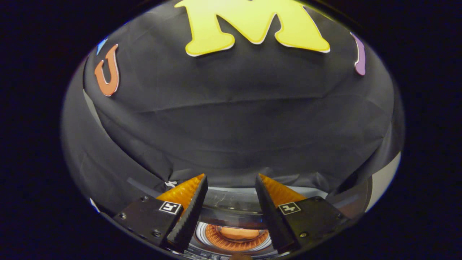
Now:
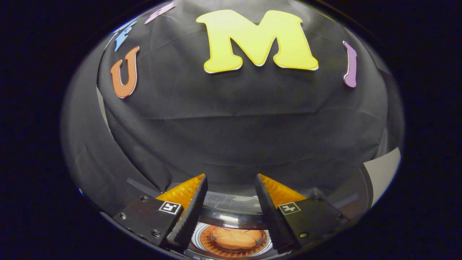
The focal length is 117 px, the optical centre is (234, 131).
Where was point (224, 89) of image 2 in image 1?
[214, 73]
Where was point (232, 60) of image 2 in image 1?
[221, 39]
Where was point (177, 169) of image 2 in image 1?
[177, 158]
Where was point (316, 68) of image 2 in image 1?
[327, 50]
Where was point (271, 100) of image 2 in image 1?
[273, 83]
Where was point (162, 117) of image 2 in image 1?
[151, 110]
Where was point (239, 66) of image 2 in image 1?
[230, 45]
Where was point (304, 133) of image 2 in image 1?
[309, 120]
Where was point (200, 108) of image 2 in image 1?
[189, 96]
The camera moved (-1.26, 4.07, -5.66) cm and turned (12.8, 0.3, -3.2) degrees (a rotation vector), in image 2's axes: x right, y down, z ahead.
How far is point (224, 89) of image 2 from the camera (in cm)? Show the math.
Same point in image 1: (214, 73)
Lens distortion: too large to triangulate
Depth ~ 35.3 cm
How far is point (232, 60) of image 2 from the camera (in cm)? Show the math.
Same point in image 1: (221, 39)
Lens distortion: too large to triangulate
Depth ~ 28.1 cm
